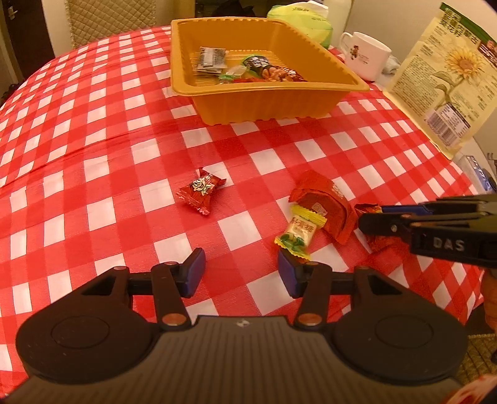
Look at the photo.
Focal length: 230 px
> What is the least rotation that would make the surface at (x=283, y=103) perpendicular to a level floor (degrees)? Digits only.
16
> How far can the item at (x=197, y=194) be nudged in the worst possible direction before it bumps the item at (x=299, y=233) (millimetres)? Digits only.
57
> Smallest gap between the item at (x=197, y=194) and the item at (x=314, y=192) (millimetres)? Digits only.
56
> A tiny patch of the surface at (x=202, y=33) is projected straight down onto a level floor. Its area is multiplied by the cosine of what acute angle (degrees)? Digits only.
75
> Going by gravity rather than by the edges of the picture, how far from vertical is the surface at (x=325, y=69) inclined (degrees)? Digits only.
12
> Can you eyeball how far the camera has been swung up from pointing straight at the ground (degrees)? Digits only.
31
